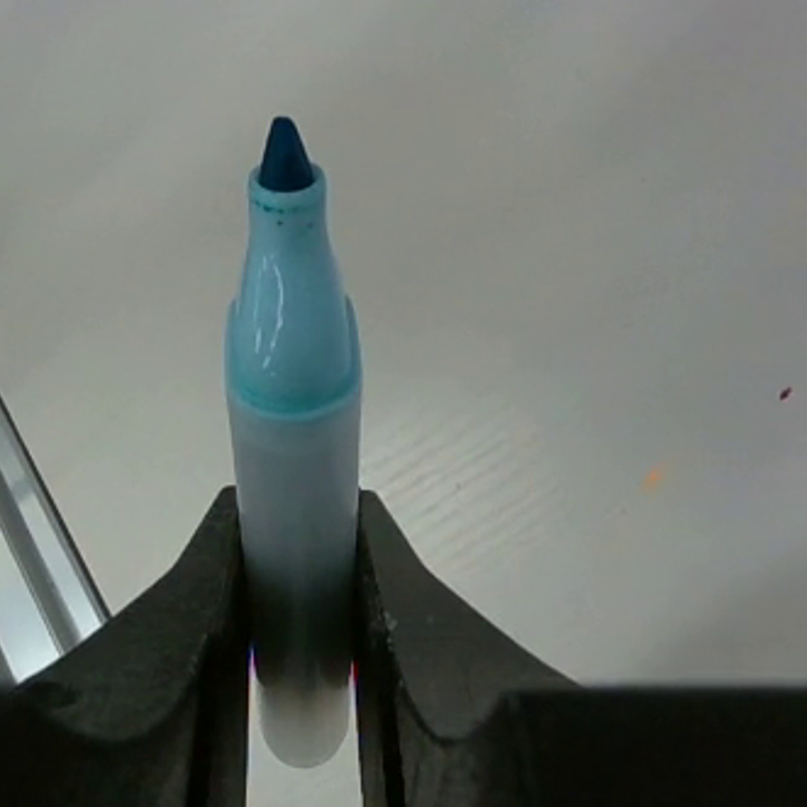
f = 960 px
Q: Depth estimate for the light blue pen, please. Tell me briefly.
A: In camera coordinates, the light blue pen has a depth of 9.2 centimetres.
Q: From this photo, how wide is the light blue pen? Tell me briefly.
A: The breadth of the light blue pen is about 1.3 centimetres.
